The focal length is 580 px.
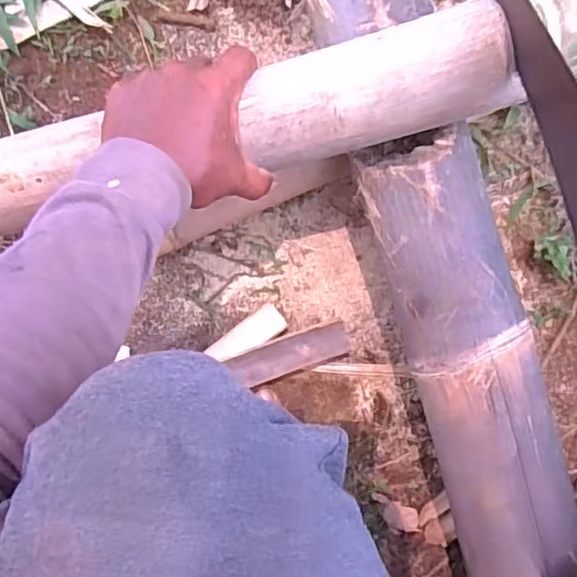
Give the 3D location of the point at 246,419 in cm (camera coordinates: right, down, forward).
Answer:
(-1.5, 4.8, 21.0)

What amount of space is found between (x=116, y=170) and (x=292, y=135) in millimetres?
134

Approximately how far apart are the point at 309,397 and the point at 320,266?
0.442ft

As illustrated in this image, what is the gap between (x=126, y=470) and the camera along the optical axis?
18.6 cm

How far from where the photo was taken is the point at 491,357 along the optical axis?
460mm

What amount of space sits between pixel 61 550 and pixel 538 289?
0.540 m

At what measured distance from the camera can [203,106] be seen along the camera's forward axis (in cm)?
38.5

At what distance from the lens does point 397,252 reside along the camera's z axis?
48.4 cm

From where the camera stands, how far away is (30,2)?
0.614 m

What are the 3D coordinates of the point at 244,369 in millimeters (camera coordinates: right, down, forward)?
(-44, 80, 564)

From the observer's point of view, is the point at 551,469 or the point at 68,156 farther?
the point at 551,469

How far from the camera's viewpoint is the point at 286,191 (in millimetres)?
610

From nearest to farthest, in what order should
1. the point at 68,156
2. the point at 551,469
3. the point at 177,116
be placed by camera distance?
the point at 177,116, the point at 68,156, the point at 551,469

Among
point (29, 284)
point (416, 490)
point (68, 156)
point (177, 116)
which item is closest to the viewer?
point (29, 284)

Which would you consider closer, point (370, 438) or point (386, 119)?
point (386, 119)

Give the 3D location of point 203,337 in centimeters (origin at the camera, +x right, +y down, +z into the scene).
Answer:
(-8.8, 5.2, 59.9)

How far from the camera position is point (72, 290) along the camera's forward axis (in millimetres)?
298

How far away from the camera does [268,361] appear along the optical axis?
1.848ft

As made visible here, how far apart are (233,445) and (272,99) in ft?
0.944

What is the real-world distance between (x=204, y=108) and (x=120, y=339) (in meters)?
0.164

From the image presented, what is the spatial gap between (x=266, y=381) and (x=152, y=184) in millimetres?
267

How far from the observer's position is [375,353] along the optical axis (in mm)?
596
